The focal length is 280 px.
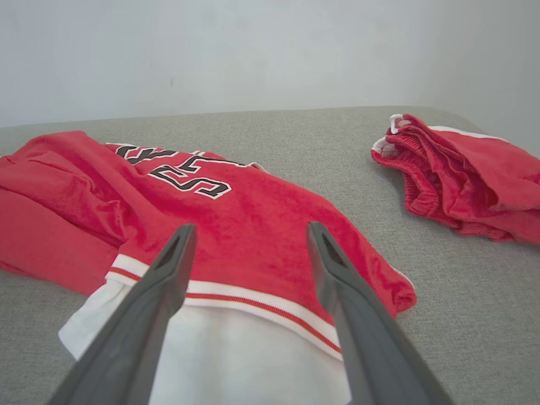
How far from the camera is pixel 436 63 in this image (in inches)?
22.31

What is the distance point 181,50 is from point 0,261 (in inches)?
18.98

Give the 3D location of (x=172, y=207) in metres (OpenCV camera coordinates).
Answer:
(-0.075, 0.004, 0.206)

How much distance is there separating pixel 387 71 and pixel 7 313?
67.2 centimetres

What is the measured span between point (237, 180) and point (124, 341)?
0.562 feet

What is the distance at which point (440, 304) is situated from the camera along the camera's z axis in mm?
176

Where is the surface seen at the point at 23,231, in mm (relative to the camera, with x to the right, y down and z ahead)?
(-161, 18, 168)

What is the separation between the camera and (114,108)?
0.579m

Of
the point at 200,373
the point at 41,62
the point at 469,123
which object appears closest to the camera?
the point at 200,373

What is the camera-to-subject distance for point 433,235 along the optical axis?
21.7 cm

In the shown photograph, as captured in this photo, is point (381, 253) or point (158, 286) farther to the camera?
point (381, 253)

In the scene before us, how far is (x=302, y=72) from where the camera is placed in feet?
1.848

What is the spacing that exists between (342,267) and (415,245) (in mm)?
155

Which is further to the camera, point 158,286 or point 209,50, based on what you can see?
point 209,50

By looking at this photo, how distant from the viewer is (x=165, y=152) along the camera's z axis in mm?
259

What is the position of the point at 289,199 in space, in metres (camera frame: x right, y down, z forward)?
(0.014, -0.002, 0.198)

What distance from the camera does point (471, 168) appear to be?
20.0 cm

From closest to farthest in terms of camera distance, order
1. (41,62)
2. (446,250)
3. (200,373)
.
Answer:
(200,373) → (446,250) → (41,62)

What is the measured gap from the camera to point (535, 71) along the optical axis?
582mm

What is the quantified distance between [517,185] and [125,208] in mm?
274

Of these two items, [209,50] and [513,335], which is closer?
[513,335]

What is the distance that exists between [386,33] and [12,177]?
0.607 meters

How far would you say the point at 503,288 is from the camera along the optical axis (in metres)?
0.184
